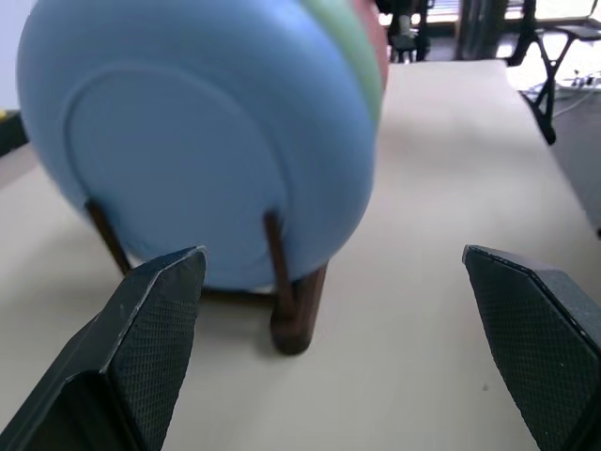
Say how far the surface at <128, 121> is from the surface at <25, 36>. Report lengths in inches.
2.2 inches
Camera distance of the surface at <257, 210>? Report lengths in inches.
Maybe 7.2 inches.
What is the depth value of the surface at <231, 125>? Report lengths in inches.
Roughly 6.0 inches from the viewpoint.
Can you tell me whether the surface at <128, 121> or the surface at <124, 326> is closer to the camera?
The surface at <124, 326> is in front.
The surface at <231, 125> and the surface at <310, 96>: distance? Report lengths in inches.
Roughly 1.4 inches.
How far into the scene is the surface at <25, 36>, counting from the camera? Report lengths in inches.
6.3 inches from the camera.
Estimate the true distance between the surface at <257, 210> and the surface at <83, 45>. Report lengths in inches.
Looks like 3.9 inches.
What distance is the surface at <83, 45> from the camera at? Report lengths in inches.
I'd estimate 5.8 inches.
